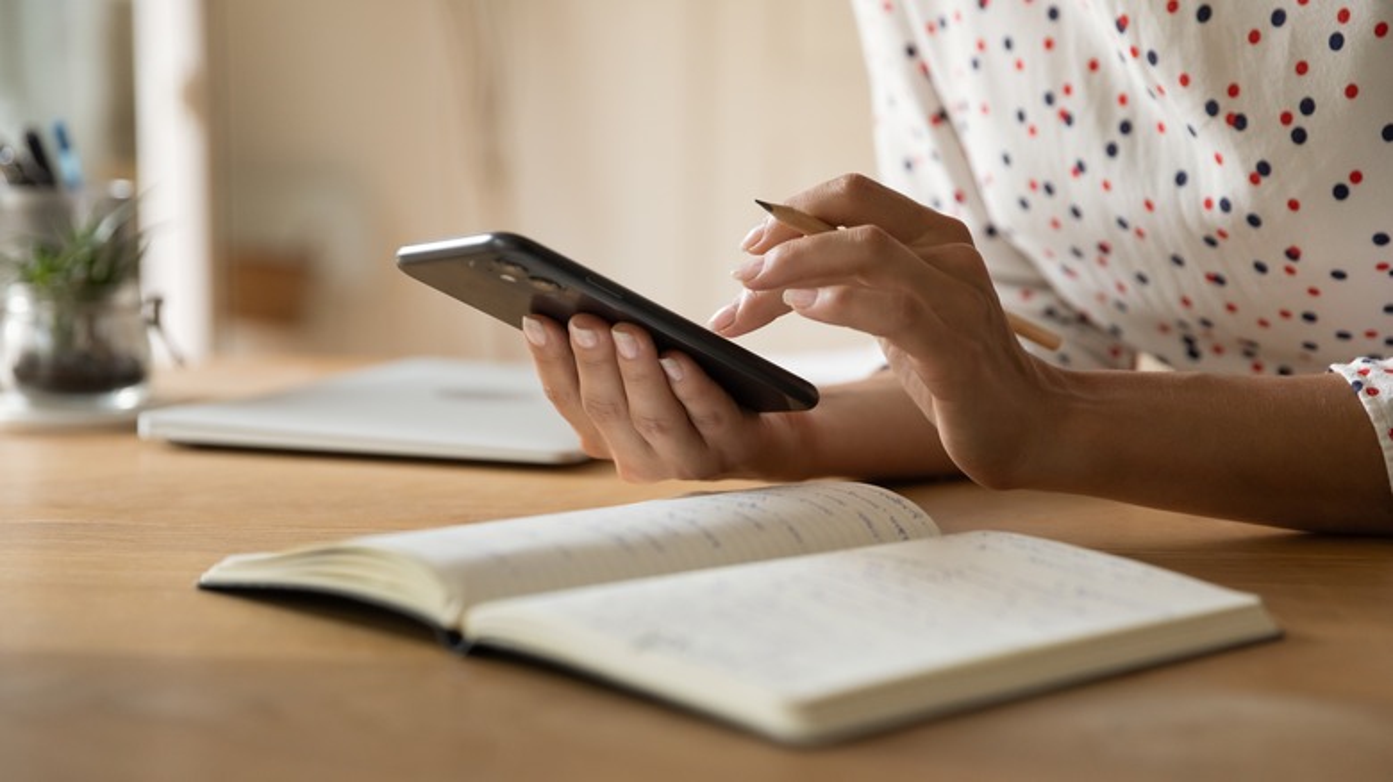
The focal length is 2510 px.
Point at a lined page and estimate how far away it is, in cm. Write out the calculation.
Position in the image: (852, 613)
Opposite edges: (467, 629), (1249, 597)
Size in pixels = √((1249 - 467)² + (629 - 597)²) = 783 px
Physical size ≈ 21.1 cm
Distance from the camera = focal length · physical size / size in pixels = 2510 · 21.1 / 783 = 67.6 cm
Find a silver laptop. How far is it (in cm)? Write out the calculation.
Position in the image: (388, 416)
Opposite edges: (138, 424), (559, 416)
Size in pixels = √((559 - 138)² + (424 - 416)²) = 421 px
Physical size ≈ 18.0 cm
Distance from the camera = focal length · physical size / size in pixels = 2510 · 18.0 / 421 = 107.3 cm
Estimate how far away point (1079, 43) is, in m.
1.028
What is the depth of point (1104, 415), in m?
0.841
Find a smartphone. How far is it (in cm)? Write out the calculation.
Position in the image: (583, 290)
Opposite edges: (404, 247), (815, 393)
Size in pixels = √((815 - 404)² + (393 - 247)²) = 436 px
Physical size ≈ 14.6 cm
Distance from the camera = focal length · physical size / size in pixels = 2510 · 14.6 / 436 = 84.1 cm
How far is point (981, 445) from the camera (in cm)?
82.3
